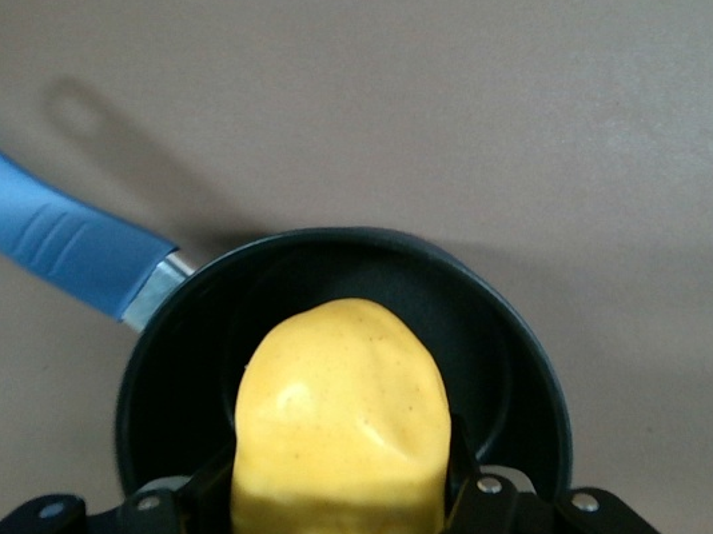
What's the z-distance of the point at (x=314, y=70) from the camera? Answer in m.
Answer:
0.254 metres
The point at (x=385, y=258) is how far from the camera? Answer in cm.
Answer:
25.3 centimetres
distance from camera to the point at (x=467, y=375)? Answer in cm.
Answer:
26.1 centimetres
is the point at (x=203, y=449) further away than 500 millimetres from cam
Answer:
no
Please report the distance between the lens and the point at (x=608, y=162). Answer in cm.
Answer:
23.9 centimetres
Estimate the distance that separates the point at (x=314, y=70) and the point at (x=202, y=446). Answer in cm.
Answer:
18.8 centimetres
